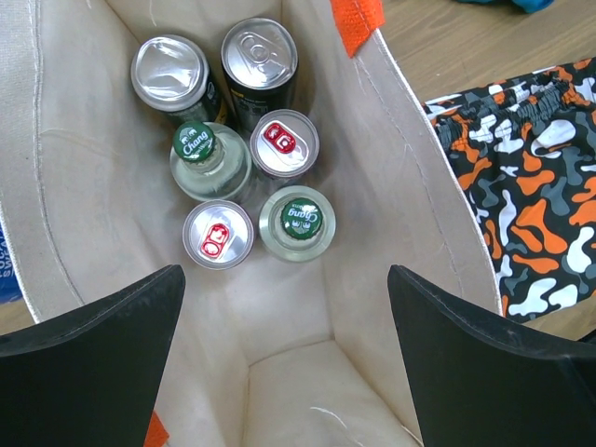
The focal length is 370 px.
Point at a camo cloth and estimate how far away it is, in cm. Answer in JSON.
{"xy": [518, 137], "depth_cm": 39.4}
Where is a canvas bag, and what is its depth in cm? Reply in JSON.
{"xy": [286, 358], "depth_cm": 34.0}
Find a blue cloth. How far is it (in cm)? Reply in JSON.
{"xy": [9, 286], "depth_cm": 25.2}
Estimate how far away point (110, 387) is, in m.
0.094
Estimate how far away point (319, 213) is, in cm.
23.6
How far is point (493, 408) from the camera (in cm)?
6.9
